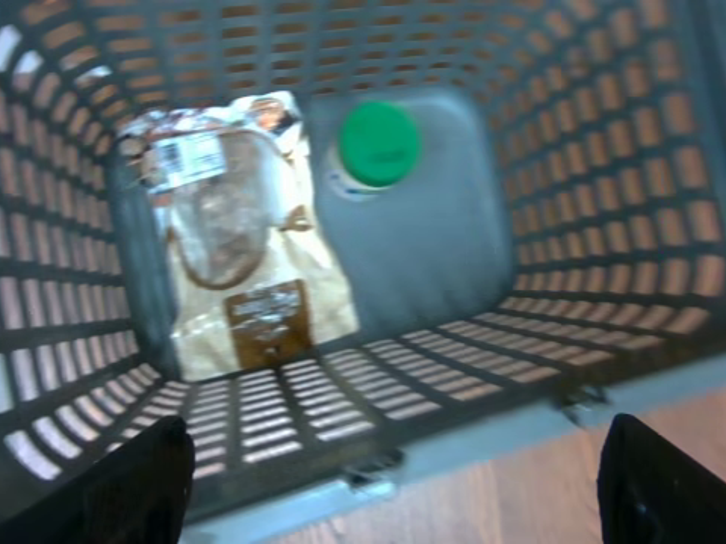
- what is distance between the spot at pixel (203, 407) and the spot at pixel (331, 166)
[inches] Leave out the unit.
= 8.7
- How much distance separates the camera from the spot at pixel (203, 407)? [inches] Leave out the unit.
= 13.3
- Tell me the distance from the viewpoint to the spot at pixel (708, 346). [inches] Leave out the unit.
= 10.1
